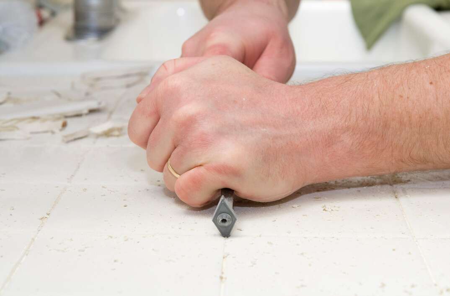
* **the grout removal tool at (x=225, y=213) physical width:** 1.3 centimeters.
